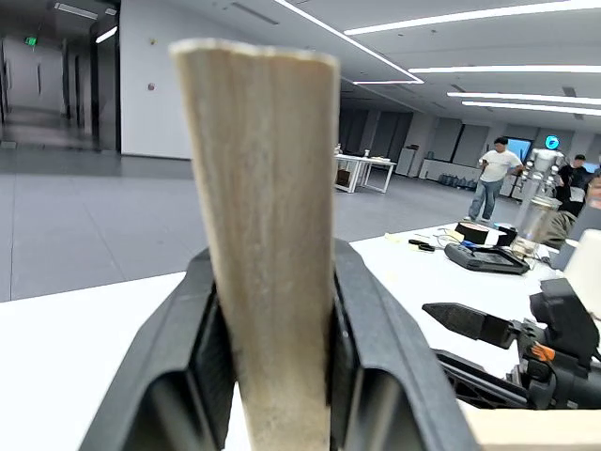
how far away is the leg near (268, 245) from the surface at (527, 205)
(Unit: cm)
around 126.9 cm
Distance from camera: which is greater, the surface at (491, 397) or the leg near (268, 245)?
the surface at (491, 397)
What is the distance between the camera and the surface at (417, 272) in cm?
around 68.0 cm
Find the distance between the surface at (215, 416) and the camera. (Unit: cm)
around 6.2 cm
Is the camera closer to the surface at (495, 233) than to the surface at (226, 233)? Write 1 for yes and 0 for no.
0
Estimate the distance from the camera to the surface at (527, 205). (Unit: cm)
around 101.2 cm
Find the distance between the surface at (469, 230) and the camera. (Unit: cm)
around 93.1 cm
